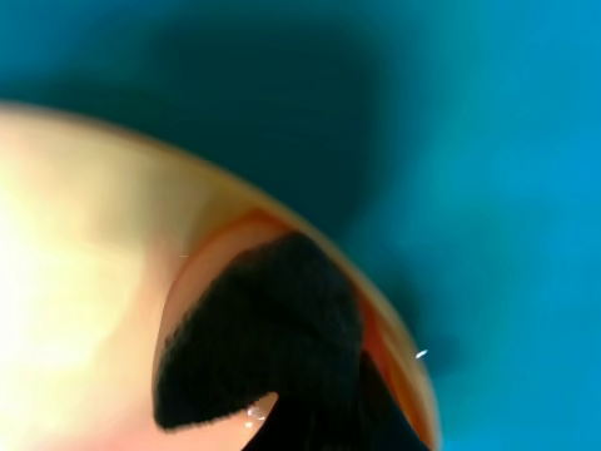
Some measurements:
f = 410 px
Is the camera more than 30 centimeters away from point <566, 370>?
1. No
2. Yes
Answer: 1
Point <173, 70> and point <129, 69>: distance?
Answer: 1.0 centimeters
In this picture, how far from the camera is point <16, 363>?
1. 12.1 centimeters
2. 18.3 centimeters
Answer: 1
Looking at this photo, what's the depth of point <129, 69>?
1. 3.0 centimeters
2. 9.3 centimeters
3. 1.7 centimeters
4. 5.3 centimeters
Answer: 2
